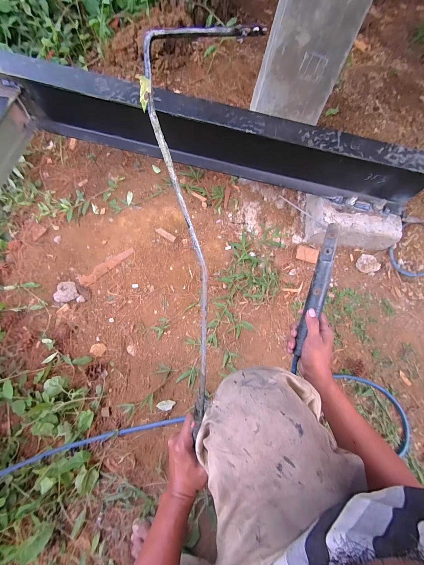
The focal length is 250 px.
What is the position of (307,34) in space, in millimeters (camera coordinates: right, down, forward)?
(230, -601, 598)

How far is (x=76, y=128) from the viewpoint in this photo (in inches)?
29.32

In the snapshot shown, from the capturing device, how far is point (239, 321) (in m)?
0.727

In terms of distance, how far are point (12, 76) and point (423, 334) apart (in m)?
1.287

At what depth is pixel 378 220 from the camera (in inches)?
29.08

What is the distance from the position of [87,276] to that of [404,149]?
96.6 cm

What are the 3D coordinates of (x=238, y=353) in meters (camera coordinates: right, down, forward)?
(0.075, 0.202, 0.699)

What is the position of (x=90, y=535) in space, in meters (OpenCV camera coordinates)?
(-0.292, 0.608, 0.595)

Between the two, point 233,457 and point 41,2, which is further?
point 41,2

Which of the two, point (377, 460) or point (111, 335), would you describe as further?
point (111, 335)

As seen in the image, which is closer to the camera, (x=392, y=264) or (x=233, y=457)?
(x=233, y=457)

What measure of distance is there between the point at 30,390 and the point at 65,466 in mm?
232

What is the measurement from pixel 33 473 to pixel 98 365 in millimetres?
290

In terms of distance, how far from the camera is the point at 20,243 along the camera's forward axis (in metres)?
0.837

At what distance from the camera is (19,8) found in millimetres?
1016

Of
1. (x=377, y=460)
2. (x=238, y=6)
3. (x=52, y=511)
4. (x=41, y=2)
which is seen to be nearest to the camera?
(x=377, y=460)

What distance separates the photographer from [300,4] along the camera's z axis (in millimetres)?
556

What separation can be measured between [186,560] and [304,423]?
1.637 ft

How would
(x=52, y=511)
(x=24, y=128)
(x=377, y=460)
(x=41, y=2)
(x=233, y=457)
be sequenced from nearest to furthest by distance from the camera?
(x=233, y=457)
(x=377, y=460)
(x=52, y=511)
(x=24, y=128)
(x=41, y=2)

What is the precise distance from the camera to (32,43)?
3.507 feet

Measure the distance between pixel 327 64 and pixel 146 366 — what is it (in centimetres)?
95.0

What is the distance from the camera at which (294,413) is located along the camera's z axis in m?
0.272

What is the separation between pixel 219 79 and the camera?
101.0cm
